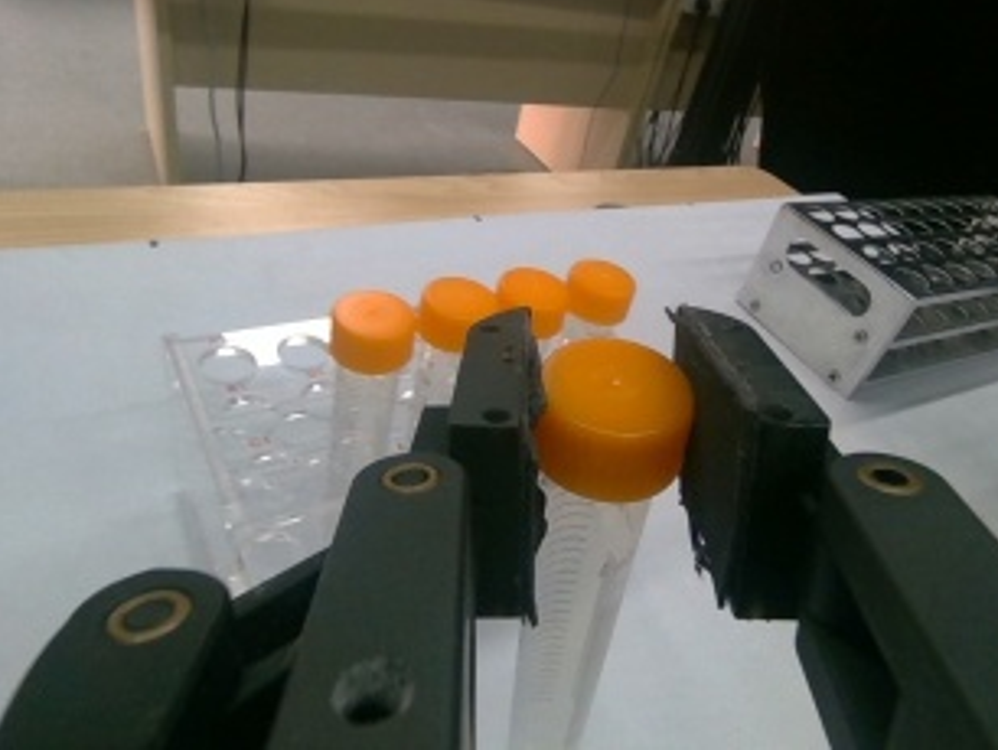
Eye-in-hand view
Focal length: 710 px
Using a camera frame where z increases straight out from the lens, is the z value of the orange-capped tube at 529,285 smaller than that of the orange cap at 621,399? no
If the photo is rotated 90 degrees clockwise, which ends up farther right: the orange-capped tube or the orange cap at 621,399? the orange-capped tube
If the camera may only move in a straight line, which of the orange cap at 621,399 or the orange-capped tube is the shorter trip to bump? the orange cap
